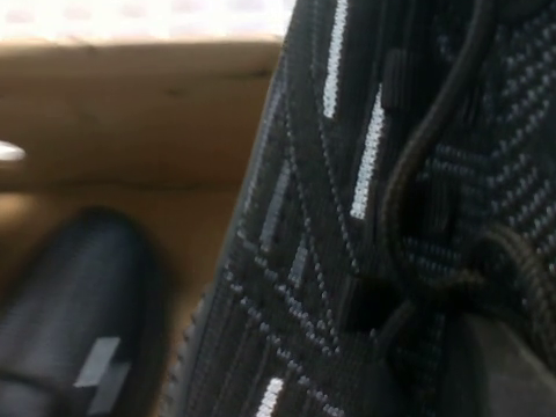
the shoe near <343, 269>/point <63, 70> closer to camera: the shoe near <343, 269>
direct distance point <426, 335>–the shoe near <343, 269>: 2 cm
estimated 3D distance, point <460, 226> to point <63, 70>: 24 cm
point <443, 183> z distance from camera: 12 cm
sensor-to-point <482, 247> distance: 11 cm
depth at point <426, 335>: 12 cm
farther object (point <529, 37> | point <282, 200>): point <282, 200>
